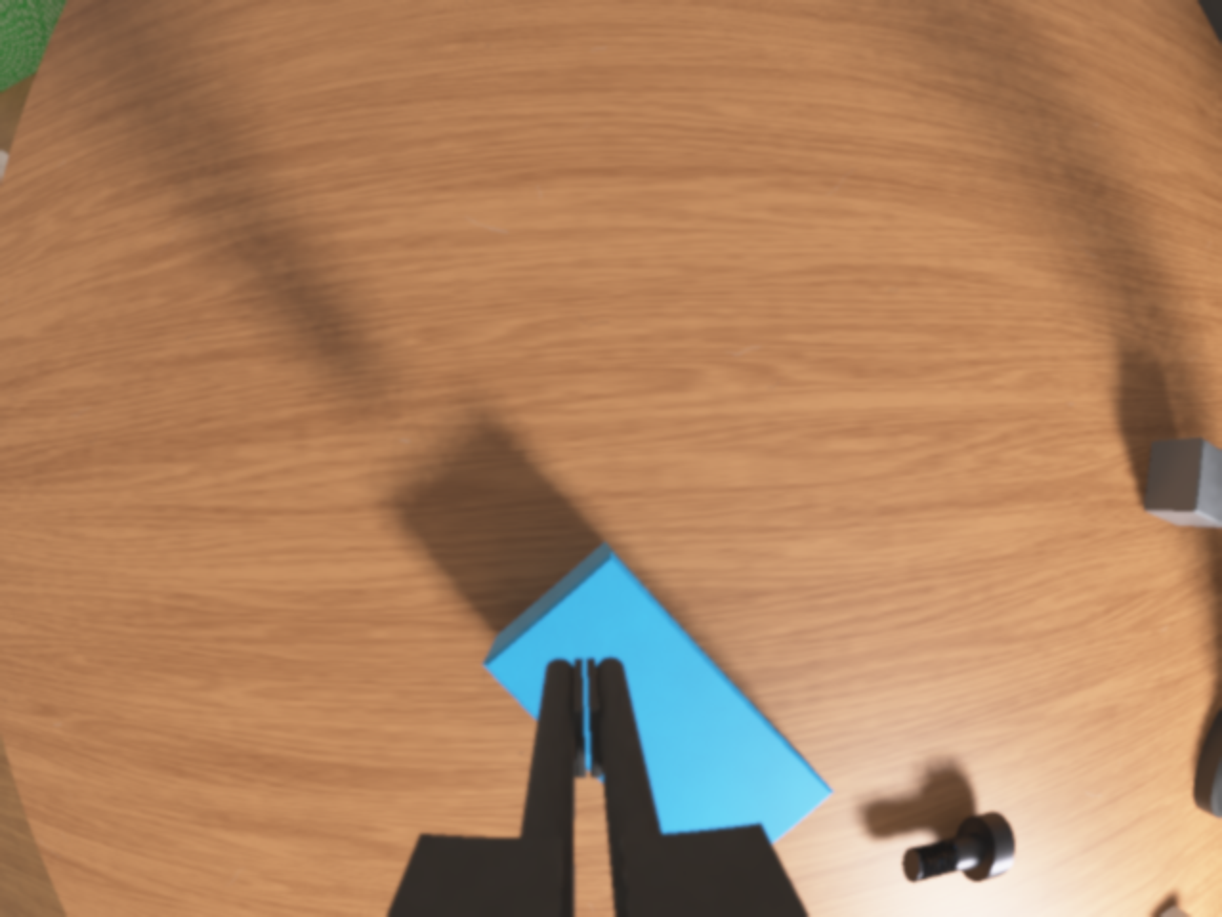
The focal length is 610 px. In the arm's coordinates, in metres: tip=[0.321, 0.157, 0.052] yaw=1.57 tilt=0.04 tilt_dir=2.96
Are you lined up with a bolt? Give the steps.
Bolt: pixel (970, 851)
Spot straight below the gripper: (583, 656)
Gap right in the picture ≈ 0.150 m
Gap up in the picture ≈ -0.104 m
Picture right, in the arm's axes = (cos(yaw), sin(yaw)) = (cos(1.57), sin(1.57)) = (0.001, 1.000)
Picture up, in the arm's axes = (-sin(yaw), cos(yaw)) = (-1.000, 0.001)
Move = gap right × picture right + gap up × picture up = 0.150 × (0.001, 1.000) + (-0.104) × (-1.000, 0.001) = (0.104, 0.150) m
Goal = tip + move = (0.321, 0.157) + (0.104, 0.150) = (0.425, 0.307) m
Length of the move = √(0.104² + 0.150²) = 0.183 m
Lined up (within 0.02 m)? 0.183 ≥ 0.02, so no
